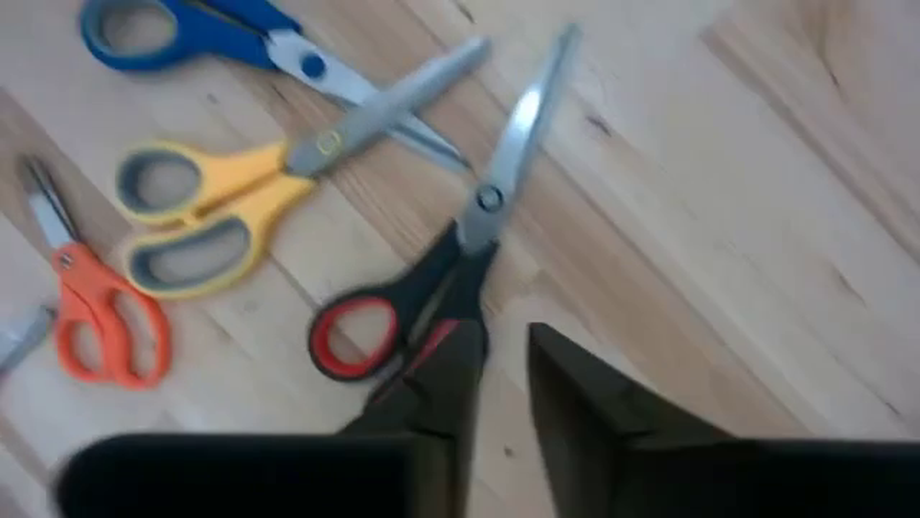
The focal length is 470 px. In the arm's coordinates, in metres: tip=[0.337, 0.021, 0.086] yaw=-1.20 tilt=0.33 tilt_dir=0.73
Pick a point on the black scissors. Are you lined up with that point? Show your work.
Black scissors: pixel (457, 256)
Where the gripper would land: (511, 291)
Offset right in the picture: about -0.024 m
Offset up in the picture: about 0.016 m
Picture right, in the arm's axes = (cos(yaw), sin(yaw)) = (cos(-1.20), sin(-1.20)) = (0.362, -0.932)
Picture up, in the arm's axes = (-sin(yaw), cos(yaw)) = (0.932, 0.362)
Move = offset right * picture right + offset up * picture up = -0.024 * (0.362, -0.932) + 0.016 * (0.932, 0.362) = (0.006, 0.028) m
Target = tip + move = (0.337, 0.021) + (0.006, 0.028) = (0.343, 0.049) m
Distance to move = sqrt(0.006^2 + 0.028^2) = 0.029 m
Lined up (within 0.02 m)? 0.029 >= 0.02, so no
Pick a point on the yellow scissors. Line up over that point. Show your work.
Yellow scissors: pixel (253, 182)
Where the gripper would land: (511, 291)
Offset right in the picture: about -0.116 m
Offset up in the picture: about 0.049 m
Picture right, in the arm's axes = (cos(yaw), sin(yaw)) = (cos(-1.20), sin(-1.20)) = (0.362, -0.932)
Picture up, in the arm's axes = (-sin(yaw), cos(yaw)) = (0.932, 0.362)
Move = offset right * picture right + offset up * picture up = -0.116 * (0.362, -0.932) + 0.049 * (0.932, 0.362) = (0.004, 0.126) m
Target = tip + move = (0.337, 0.021) + (0.004, 0.126) = (0.341, 0.147) m
Distance to move = sqrt(0.004^2 + 0.126^2) = 0.126 m
Lined up to begin with (within 0.02 m)? 0.126 >= 0.02, so no
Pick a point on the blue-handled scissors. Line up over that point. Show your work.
Blue-handled scissors: pixel (240, 29)
Where the gripper would land: (511, 291)
Offset right in the picture: about -0.119 m
Offset up in the picture: about 0.116 m
Picture right, in the arm's axes = (cos(yaw), sin(yaw)) = (cos(-1.20), sin(-1.20)) = (0.362, -0.932)
Picture up, in the arm's axes = (-sin(yaw), cos(yaw)) = (0.932, 0.362)
Move = offset right * picture right + offset up * picture up = -0.119 * (0.362, -0.932) + 0.116 * (0.932, 0.362) = (0.065, 0.153) m
Target = tip + move = (0.337, 0.021) + (0.065, 0.153) = (0.402, 0.174) m
Distance to move = sqrt(0.065^2 + 0.153^2) = 0.166 m
Lined up to begin with (within 0.02 m)? 0.166 >= 0.02, so no
